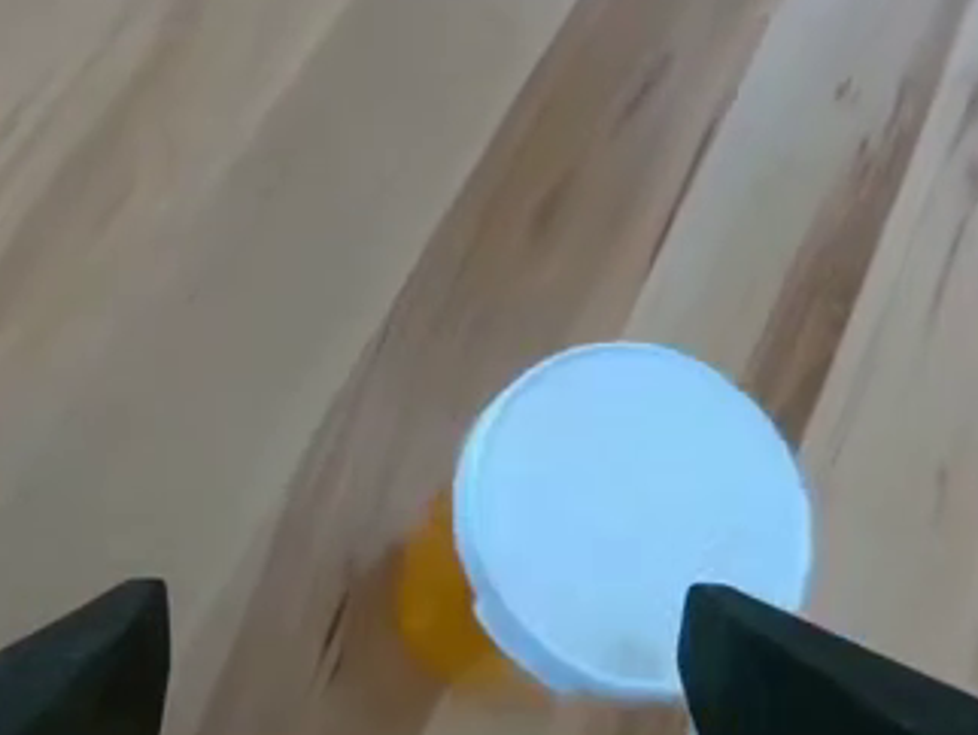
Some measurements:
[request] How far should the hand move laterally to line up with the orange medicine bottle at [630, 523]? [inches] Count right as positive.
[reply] 0.9
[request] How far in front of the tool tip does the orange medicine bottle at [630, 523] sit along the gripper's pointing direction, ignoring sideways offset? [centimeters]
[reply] 1.0
